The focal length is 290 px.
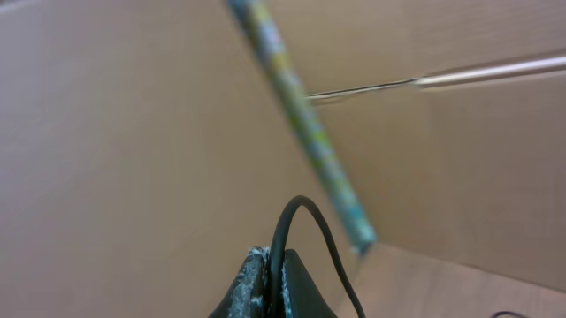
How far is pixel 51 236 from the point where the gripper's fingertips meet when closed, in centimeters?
33.1

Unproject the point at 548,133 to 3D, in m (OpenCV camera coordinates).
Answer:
(0.327, -0.029, 0.346)

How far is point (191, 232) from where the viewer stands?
16.73 inches

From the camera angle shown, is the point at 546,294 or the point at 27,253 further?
the point at 546,294

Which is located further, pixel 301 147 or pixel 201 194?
pixel 301 147

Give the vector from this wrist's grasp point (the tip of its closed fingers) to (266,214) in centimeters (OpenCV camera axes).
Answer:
(-2.5, 6.8, 42.6)

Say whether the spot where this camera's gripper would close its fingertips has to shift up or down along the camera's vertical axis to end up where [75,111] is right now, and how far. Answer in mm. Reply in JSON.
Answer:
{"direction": "up", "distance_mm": 87}

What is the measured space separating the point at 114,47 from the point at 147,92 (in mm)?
63

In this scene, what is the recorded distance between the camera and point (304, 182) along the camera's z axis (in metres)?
0.59

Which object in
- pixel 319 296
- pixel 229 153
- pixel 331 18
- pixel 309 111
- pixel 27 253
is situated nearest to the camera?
pixel 319 296

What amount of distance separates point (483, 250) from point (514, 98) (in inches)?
14.00

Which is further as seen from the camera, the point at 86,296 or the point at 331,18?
the point at 331,18

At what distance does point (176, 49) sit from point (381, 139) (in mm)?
364

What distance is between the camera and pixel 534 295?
19.49 inches

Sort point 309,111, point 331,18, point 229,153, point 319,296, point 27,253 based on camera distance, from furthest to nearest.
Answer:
point 309,111 > point 229,153 > point 331,18 > point 27,253 > point 319,296

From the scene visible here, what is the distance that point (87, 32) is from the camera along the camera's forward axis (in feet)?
1.08

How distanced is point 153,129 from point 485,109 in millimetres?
436

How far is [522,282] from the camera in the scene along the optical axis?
1.701 ft

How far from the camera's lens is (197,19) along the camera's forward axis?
42.2 cm

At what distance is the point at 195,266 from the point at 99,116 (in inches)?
9.81

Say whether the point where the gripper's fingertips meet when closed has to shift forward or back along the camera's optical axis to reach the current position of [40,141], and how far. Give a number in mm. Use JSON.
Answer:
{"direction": "forward", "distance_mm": 207}

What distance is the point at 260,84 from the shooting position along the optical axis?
1.660 feet

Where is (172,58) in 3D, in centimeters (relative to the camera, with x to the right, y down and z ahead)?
(-14.9, -13.7, 39.7)

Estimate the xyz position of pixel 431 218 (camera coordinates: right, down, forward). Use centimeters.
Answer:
(30.8, 12.5, 58.2)

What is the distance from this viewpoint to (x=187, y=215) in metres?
0.42

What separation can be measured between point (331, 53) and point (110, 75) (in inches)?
12.13

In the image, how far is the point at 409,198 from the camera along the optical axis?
57.5cm
